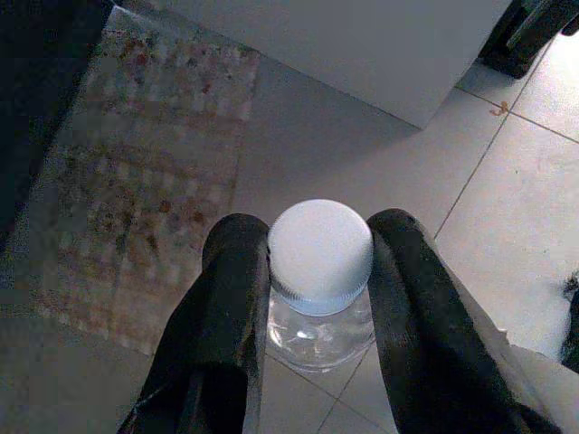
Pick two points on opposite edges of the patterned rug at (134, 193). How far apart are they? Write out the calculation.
True size ≈ 61.0 cm
Endpoints: (84, 330), (191, 39)
Size in pixels = √((191 − 84)² + (330 − 39)²) = 310 px
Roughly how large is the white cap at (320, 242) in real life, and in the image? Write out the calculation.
True size ≈ 2.9 cm
Endpoints: (320, 200), (320, 316)
Size in pixels = 316 − 200 = 116 px
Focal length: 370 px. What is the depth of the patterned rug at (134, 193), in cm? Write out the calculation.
Distance = focal length × true size ÷ size in pixels = 370 × 61.0 ÷ 310 = 72.8 cm
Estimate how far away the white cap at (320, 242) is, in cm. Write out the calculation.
Distance = focal length × true size ÷ size in pixels = 370 × 2.9 ÷ 116 = 9.2 cm
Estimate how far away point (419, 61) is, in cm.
39.6
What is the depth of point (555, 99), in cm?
58.9
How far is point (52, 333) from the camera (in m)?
0.744
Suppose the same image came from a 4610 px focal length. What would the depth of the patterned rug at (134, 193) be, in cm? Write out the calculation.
Distance = focal length × true size ÷ size in pixels = 4610 × 61.0 ÷ 310 = 907.1 cm
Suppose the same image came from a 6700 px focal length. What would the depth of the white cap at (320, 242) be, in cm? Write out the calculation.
Distance = focal length × true size ÷ size in pixels = 6700 × 2.9 ÷ 116 = 167.5 cm
